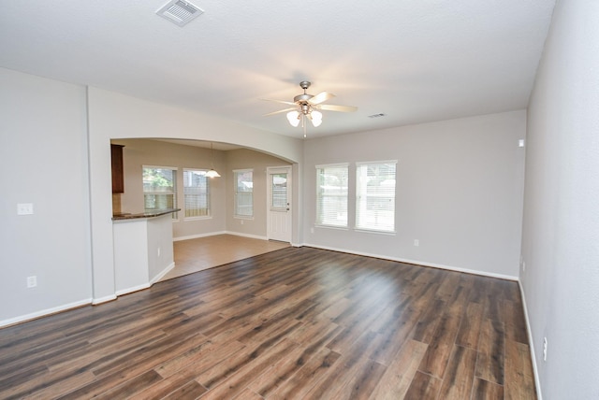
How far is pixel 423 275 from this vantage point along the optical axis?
4.46 m

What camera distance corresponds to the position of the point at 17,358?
227cm

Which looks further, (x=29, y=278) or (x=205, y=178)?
(x=205, y=178)

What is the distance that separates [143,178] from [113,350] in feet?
17.8

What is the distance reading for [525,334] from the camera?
105 inches

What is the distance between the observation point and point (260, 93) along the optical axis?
11.3 feet

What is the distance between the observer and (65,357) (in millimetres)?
2289

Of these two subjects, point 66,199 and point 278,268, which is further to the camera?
point 278,268

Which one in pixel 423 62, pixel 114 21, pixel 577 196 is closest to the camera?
pixel 577 196

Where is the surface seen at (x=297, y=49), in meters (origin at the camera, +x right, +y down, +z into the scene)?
(-0.02, -1.36, 2.36)

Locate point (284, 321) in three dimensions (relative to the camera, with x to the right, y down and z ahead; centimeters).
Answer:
(-16, 134, 290)

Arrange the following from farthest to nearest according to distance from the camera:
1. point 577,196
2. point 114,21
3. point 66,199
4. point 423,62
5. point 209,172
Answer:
point 209,172, point 66,199, point 423,62, point 114,21, point 577,196

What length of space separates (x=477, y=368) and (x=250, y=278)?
10.3 ft

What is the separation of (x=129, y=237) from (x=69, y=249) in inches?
25.4

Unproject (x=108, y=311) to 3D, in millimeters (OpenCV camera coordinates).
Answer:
(-2305, 1347, 3154)

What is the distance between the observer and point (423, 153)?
498cm

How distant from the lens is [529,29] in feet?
6.77

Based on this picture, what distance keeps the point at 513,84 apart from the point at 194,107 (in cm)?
428

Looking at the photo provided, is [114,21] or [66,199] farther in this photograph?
[66,199]

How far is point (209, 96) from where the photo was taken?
11.7 ft

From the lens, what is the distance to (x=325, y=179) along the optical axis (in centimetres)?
642

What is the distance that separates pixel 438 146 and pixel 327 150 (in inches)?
94.3

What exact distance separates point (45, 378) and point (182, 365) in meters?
1.01
